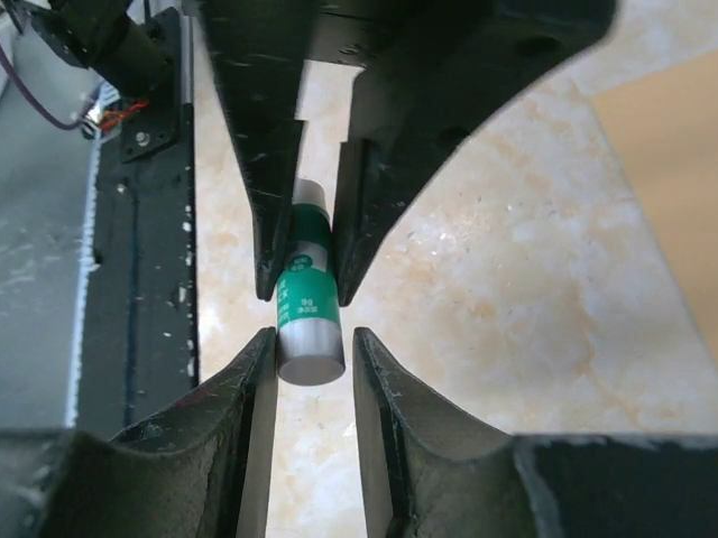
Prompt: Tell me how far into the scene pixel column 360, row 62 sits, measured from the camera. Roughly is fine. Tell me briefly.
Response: The depth of pixel column 360, row 62 is 15 cm.

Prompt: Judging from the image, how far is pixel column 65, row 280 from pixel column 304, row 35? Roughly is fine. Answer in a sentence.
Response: Between pixel column 65, row 280 and pixel column 304, row 35, the distance is 46 cm.

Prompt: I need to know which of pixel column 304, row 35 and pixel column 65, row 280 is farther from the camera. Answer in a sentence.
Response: Between pixel column 304, row 35 and pixel column 65, row 280, the greater distance from the camera belongs to pixel column 65, row 280.

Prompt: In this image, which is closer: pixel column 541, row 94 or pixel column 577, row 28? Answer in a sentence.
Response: Between pixel column 541, row 94 and pixel column 577, row 28, the one that comes first in depth is pixel column 577, row 28.

